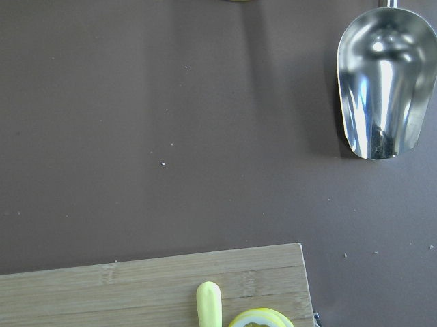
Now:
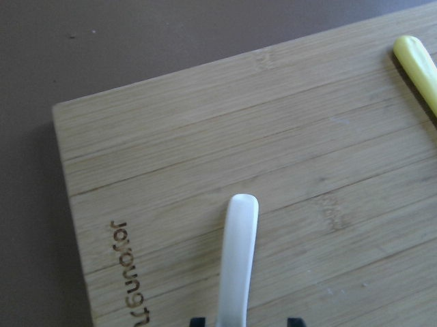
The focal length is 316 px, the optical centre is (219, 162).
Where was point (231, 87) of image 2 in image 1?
[79, 293]
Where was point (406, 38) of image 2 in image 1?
[205, 287]
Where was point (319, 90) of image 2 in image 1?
[136, 310]
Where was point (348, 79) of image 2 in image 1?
[159, 306]
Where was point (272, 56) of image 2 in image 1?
[114, 273]
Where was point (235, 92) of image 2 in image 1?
[80, 298]
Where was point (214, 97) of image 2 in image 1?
[65, 299]
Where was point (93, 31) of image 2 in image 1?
[17, 213]
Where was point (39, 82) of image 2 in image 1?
out of view
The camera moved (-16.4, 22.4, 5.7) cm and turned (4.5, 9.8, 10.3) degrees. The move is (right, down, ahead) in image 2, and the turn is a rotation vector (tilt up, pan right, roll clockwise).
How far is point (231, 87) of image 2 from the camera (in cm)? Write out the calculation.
Same point in image 1: (79, 293)
Lens distortion: small
With the camera's turn undone = (79, 293) rotated by (-4.5, -9.8, -10.3) degrees = (34, 369)
Parallax in y = 369 - 87 = 282 px
Pixels from centre = 369 - 162 = 207 px
Depth = (focal length * move down - pixels from centre * move ahead) / parallax = (316 * 22.4 - 207 * 5.7) / 282 = (7078.4 - 1179.9) / 282 = 5898.5 / 282 = 20.9 cm
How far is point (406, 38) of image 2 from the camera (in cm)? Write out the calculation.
Same point in image 1: (205, 287)
Lens distortion: small
With the camera's turn undone = (205, 287) rotated by (-4.5, -9.8, -10.3) degrees = (175, 325)
Parallax in y = 325 - 38 = 287 px
Pixels from centre = 325 - 162 = 163 px
Depth = (focal length * move down - pixels from centre * move ahead) / parallax = (316 * 22.4 - 163 * 5.7) / 287 = (7078.4 - 929.1) / 287 = 6149.3 / 287 = 21.4 cm
